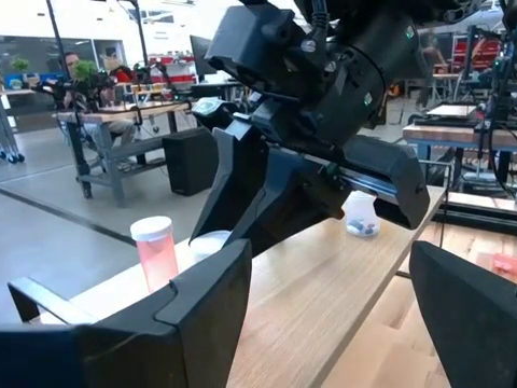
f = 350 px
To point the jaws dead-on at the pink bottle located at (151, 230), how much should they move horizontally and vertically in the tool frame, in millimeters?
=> left 114, then down 45
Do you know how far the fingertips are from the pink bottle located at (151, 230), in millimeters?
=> 169
